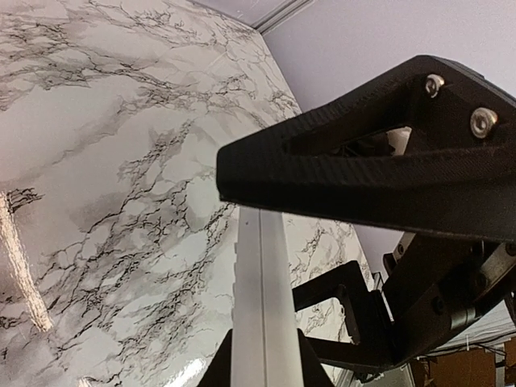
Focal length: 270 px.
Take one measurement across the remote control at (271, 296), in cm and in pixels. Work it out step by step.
Real size ≈ 1.6 cm
Edge pixels: (234, 296), (292, 296)
Size in the image = 292 - 234 = 58 px
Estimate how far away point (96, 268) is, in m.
0.17
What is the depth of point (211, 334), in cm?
23.1
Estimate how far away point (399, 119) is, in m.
0.07
